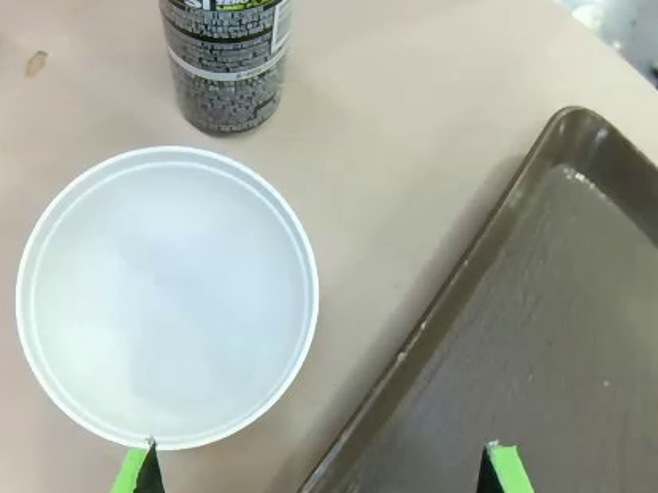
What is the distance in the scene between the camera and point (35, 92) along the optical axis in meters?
0.26

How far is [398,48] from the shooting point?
29.8cm

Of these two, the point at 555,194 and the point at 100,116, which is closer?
the point at 100,116

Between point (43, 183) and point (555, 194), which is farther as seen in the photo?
point (555, 194)

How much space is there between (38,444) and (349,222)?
17.5cm

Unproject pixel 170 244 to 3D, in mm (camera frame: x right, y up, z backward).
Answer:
(-70, 1, -248)

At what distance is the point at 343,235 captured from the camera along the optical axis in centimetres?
26.6

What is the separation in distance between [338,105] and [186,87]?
3.22 inches

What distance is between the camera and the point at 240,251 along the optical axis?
0.796 ft

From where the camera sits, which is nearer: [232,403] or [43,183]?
[232,403]

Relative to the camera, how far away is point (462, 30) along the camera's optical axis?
1.010 feet

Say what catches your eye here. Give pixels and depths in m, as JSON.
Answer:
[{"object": "can", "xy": [227, 8], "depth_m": 0.174}, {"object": "bowl", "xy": [167, 294], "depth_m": 0.246}]

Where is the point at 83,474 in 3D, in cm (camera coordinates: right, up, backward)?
(-10.7, -9.8, -22.0)

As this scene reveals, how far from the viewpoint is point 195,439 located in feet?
0.61

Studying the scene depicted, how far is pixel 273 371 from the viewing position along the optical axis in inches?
7.81

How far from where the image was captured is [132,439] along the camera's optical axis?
0.616ft

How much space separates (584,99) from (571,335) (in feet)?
0.46

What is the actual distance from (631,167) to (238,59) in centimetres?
21.0
